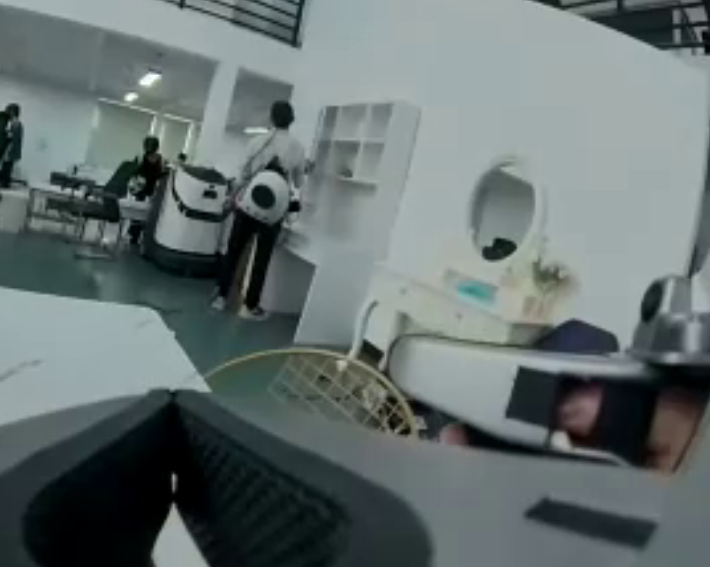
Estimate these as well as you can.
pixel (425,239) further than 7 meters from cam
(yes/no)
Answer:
no
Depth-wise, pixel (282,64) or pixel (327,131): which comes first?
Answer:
pixel (327,131)
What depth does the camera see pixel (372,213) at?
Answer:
roughly 3.03 meters
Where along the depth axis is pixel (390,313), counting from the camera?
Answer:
roughly 2.97 meters
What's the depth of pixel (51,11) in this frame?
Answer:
roughly 2.50 meters
